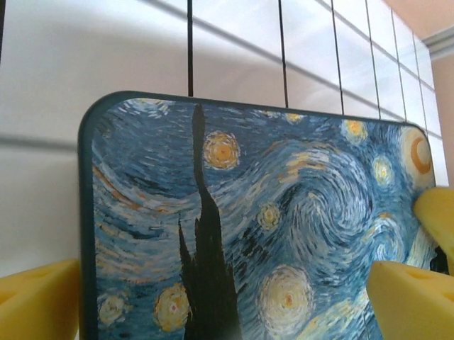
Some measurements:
- what's the side-to-side gap from the fingers to the box at (x=284, y=212)
Use centimeters. Roughly is fine.
- 2 centimetres right
